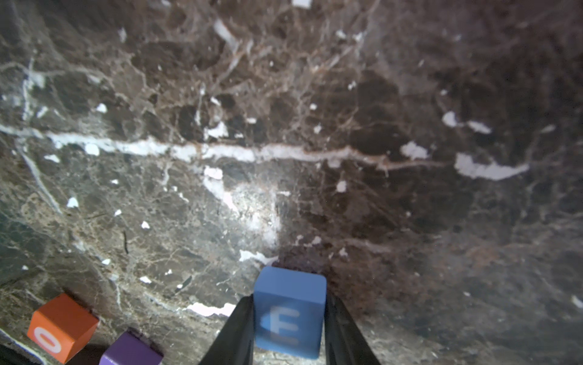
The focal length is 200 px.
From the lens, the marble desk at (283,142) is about 8.0 cm away.
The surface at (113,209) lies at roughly 10.5 cm from the camera.
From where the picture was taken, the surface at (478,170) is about 7.0 cm away.
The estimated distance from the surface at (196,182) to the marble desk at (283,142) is 4.3 cm.
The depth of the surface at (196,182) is 9.2 cm.
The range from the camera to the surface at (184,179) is 9.3 cm.
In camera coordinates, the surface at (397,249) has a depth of 8.3 cm.
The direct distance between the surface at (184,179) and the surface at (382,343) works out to 11.5 cm.
